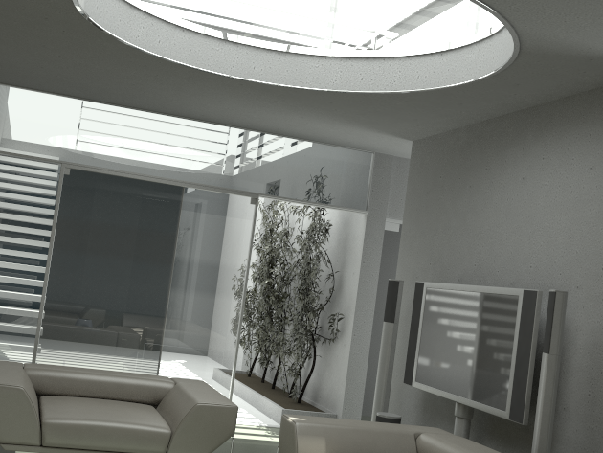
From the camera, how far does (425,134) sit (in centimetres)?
710

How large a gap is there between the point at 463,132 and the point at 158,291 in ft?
9.79

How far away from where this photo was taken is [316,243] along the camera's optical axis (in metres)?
8.64

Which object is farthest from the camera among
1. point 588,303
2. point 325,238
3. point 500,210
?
point 325,238

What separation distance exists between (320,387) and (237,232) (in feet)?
6.62

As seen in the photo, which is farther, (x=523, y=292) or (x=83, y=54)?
(x=83, y=54)

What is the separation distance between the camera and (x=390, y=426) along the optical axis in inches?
193

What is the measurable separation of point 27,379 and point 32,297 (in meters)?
2.29

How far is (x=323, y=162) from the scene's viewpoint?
8083 mm

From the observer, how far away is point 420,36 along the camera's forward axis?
5.42m

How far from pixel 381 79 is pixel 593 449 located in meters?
2.71

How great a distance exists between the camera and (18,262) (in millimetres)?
7189

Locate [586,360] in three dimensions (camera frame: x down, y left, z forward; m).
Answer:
(0.75, -1.59, 4.81)

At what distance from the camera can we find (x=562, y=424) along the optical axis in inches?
194

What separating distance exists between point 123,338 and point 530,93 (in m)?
4.04

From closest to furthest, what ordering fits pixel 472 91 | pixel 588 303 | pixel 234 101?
pixel 588 303, pixel 472 91, pixel 234 101

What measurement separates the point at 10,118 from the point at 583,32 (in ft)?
16.1

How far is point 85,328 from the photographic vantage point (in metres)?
7.31

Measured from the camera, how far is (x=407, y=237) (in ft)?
23.8

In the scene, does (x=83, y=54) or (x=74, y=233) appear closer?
(x=83, y=54)

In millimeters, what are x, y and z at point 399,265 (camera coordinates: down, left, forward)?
(338, -841, 7331)

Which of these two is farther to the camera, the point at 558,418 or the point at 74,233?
the point at 74,233

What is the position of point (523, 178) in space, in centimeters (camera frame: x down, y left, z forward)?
(-32, -147, 570)
